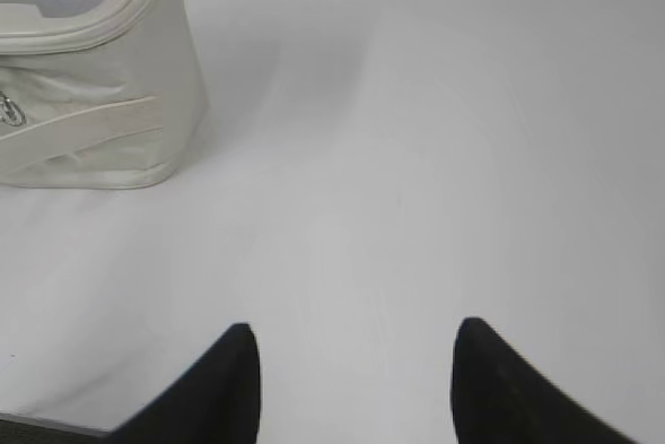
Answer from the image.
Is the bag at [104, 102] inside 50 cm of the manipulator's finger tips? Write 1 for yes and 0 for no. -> 1
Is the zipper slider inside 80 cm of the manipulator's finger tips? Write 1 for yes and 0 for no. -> 1
